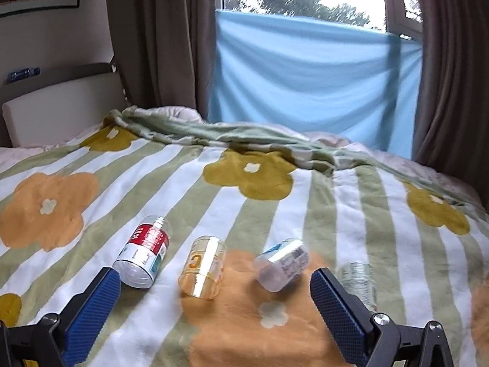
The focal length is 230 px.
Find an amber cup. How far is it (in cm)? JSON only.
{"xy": [203, 266], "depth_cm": 31.5}
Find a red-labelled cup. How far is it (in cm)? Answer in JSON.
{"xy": [143, 255], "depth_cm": 31.8}
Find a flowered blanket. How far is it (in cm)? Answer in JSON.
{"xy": [250, 360], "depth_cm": 23.3}
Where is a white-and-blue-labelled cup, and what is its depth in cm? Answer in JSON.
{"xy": [283, 264], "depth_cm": 30.6}
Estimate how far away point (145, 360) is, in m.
0.23
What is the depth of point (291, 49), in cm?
82.8
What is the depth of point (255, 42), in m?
0.86
